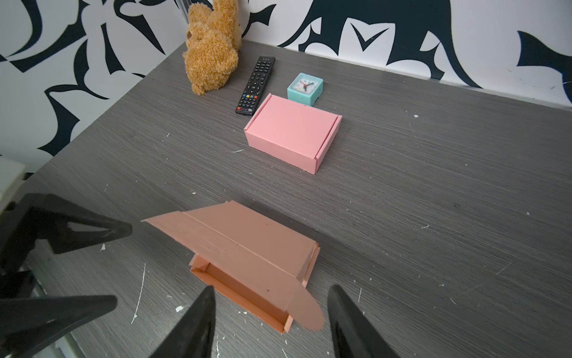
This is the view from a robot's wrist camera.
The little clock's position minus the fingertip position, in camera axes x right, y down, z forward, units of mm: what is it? (75, -240, 340)
